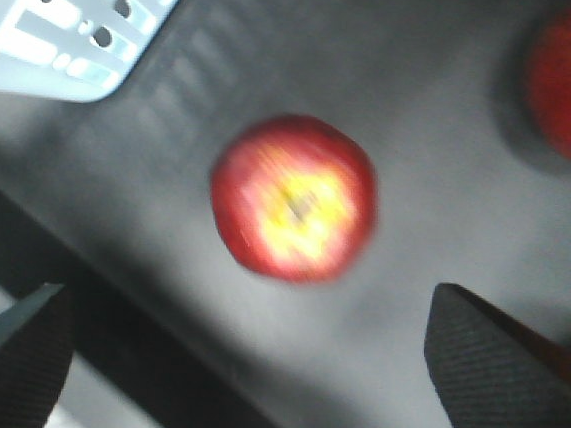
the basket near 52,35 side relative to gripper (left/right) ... Left
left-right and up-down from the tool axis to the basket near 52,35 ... Left: 0.073 meters, then up: 0.061 meters
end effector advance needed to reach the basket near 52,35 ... 0.093 meters
